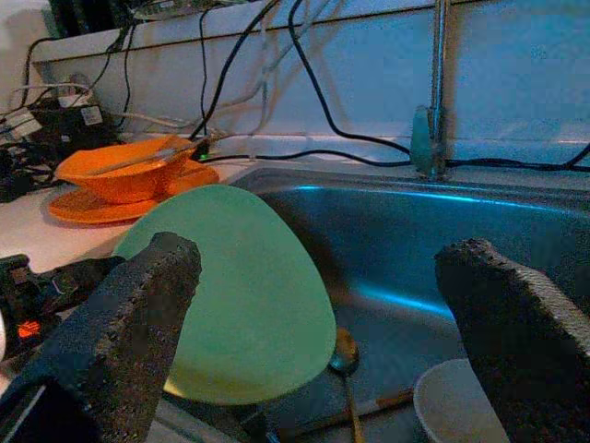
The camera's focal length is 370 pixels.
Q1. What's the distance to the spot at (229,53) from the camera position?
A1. 0.566 metres

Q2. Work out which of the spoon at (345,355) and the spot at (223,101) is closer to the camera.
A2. The spoon at (345,355)

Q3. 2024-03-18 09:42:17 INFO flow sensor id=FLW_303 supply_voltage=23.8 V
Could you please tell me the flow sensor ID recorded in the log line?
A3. FLW_303

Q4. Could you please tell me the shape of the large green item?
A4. A rounded triangle

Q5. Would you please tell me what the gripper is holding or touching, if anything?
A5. The gripper's jaws are open with nothing held between them, though the left one overlaps the green plate in view, so contact with it can't be ruled out.

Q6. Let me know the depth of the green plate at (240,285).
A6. 0.366 metres

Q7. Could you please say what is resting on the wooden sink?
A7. The sink is actually metal rather than wooden, and a green plate is leaning in it.

